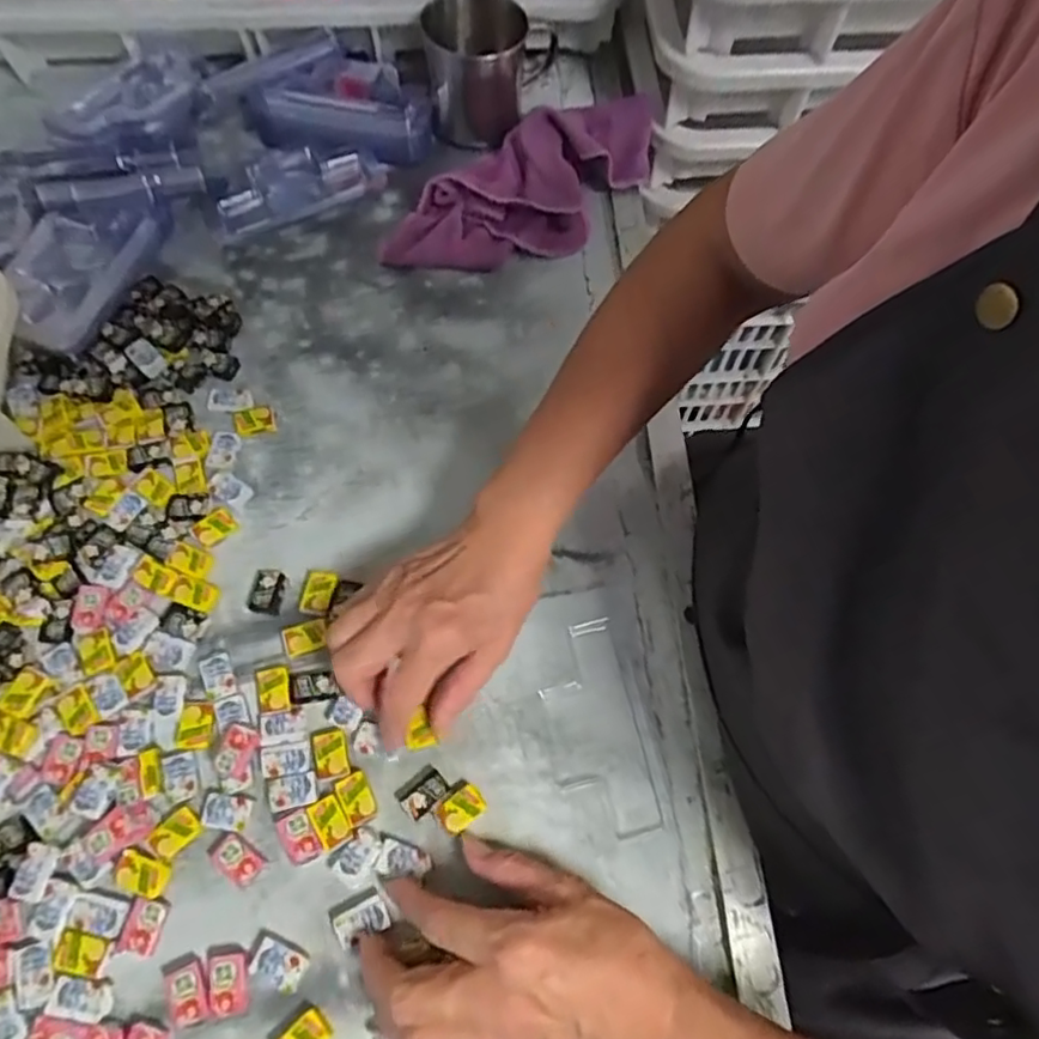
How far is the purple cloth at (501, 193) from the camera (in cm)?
55.8
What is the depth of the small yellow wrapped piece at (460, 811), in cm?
39.1
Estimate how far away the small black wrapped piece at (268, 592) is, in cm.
43.5
